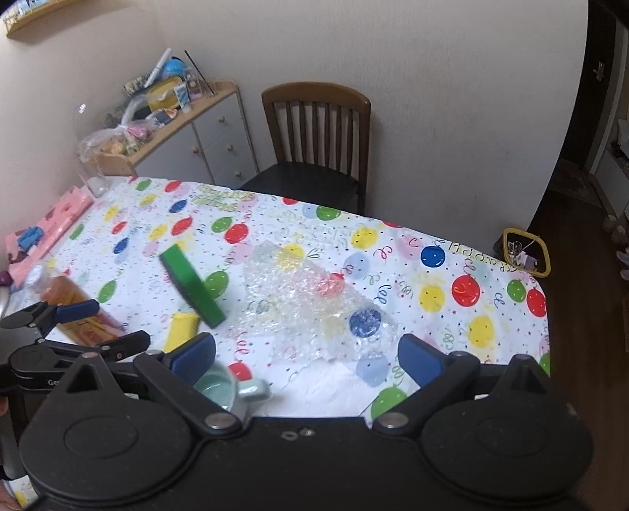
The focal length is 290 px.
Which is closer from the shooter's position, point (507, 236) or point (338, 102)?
point (338, 102)

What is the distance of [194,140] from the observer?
89.1 cm

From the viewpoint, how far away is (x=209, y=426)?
0.06 m

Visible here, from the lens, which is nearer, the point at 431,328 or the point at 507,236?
the point at 431,328

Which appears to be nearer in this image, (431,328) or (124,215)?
(431,328)

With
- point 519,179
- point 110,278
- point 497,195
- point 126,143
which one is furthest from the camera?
point 497,195

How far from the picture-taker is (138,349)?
0.679ft

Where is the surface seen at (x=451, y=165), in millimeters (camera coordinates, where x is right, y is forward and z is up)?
(527, 948, 379)

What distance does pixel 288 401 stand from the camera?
30.0cm

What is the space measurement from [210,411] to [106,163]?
35.98 inches

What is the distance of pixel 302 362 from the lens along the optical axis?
331mm

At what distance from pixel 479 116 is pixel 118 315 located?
110.7 centimetres

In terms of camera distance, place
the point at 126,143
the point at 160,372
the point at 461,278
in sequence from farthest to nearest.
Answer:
the point at 126,143, the point at 461,278, the point at 160,372

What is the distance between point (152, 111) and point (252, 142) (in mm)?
503

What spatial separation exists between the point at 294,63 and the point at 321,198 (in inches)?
20.30

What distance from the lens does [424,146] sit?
3.072ft

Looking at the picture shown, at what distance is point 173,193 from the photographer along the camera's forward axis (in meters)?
0.58

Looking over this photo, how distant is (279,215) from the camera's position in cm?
49.3

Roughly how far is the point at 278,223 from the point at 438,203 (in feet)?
2.85

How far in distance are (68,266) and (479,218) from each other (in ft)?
4.56

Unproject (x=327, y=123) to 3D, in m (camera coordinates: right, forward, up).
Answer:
(0.069, 0.990, 0.533)

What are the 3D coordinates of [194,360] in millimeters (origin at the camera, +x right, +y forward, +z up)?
(-49, 114, -40)

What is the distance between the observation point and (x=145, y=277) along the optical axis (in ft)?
1.46
